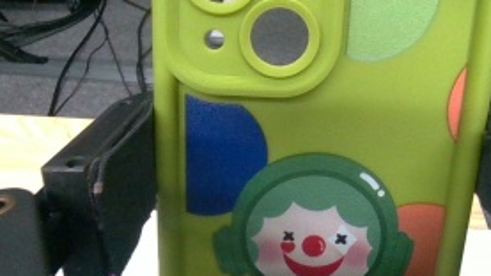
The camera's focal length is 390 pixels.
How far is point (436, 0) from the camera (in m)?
0.076
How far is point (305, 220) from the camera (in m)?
0.084
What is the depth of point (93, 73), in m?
1.305
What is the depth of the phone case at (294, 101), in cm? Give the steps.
True size ≈ 6.9 cm
Edges: (156, 101), (488, 101)
Size in the image = 488 − 156 = 332 px
Distance = focal length × true size / size in the image = 390 × 6.9 / 332 = 8.1 cm
